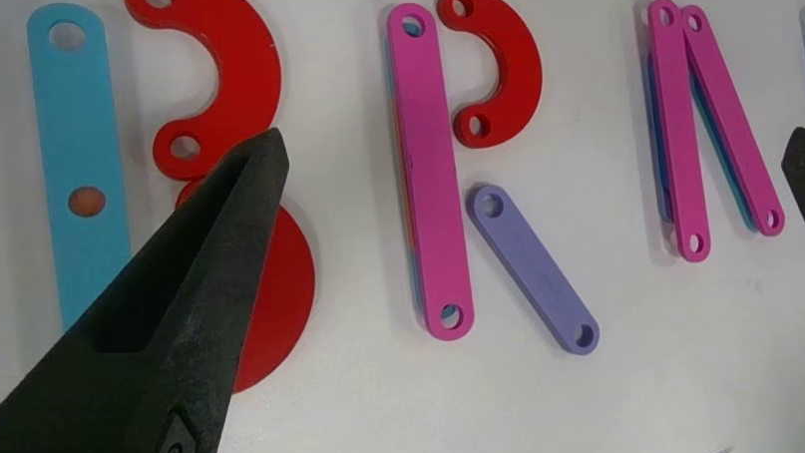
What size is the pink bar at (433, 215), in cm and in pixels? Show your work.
Actual size ~ 13.0 cm
Opposite edges: (408, 4), (448, 339)
Size in the image = sqrt((448 - 408)**2 + (339 - 4)**2) = 337 px
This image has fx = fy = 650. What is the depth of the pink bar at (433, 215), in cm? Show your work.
Distance = focal length * actual size / size in the image = 650 * 13.0 / 337 = 25.1 cm
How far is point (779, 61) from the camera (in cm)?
37.8
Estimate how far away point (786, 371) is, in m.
0.350
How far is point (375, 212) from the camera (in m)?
0.247
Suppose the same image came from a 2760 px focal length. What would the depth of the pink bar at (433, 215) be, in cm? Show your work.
Distance = focal length * actual size / size in the image = 2760 * 13.0 / 337 = 106.5 cm
